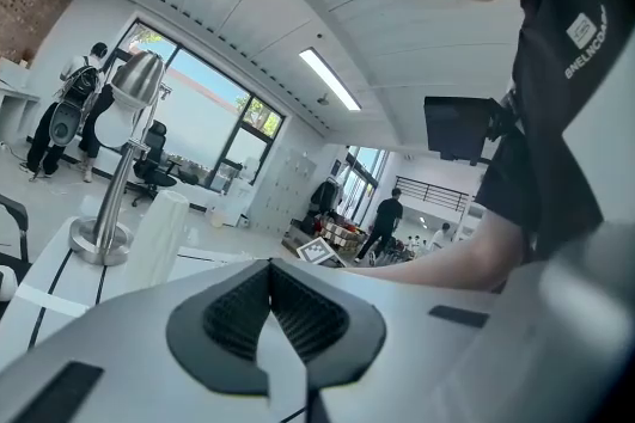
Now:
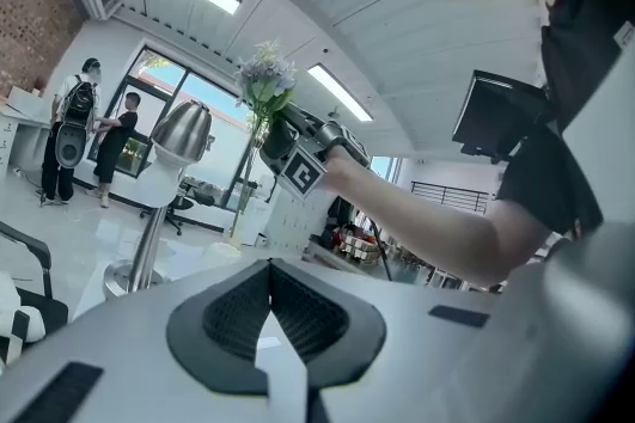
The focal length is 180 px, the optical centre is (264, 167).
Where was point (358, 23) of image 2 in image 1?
[353, 11]
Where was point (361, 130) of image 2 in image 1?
[349, 120]
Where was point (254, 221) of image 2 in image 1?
[237, 202]
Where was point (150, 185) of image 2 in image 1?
[106, 125]
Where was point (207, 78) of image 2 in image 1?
[198, 55]
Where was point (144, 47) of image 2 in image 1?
[136, 20]
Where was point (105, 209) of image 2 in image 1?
[88, 184]
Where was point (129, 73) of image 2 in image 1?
[119, 46]
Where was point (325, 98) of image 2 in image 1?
[315, 84]
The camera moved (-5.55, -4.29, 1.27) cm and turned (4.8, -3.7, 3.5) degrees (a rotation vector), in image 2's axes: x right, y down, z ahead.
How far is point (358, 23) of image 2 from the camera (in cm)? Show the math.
Same point in image 1: (353, 11)
Lens distortion: too large to triangulate
Estimated depth ≈ 137.0 cm
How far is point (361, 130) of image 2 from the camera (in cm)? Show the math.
Same point in image 1: (349, 120)
Lens distortion: too large to triangulate
Estimated depth ≈ 342.1 cm
